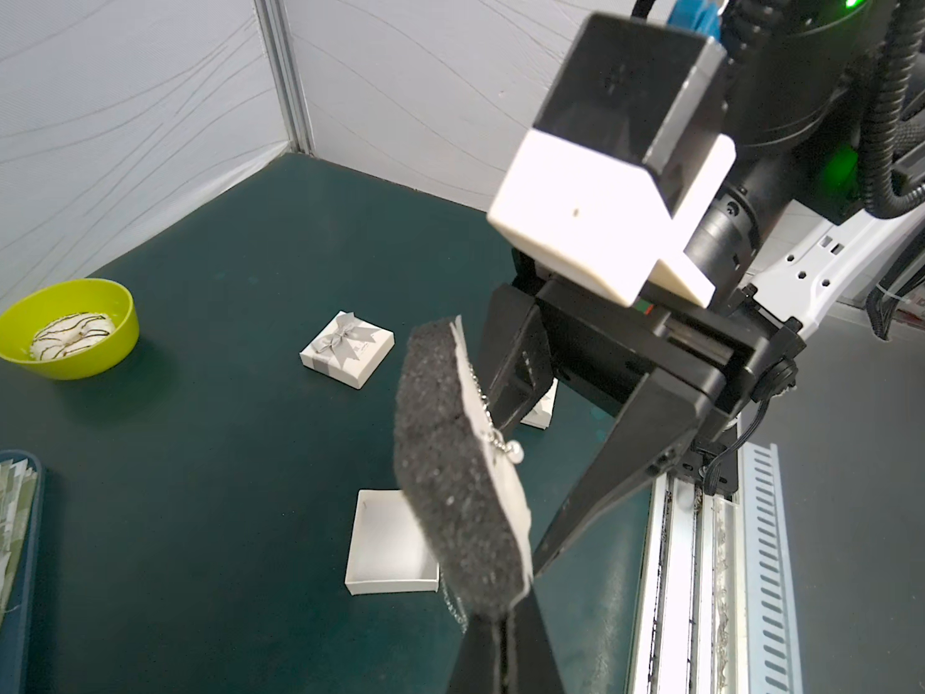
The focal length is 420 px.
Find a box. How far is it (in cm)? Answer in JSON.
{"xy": [352, 343], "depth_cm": 48.4}
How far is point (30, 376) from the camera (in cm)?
43.9
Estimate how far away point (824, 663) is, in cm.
34.9
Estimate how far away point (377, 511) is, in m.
0.365
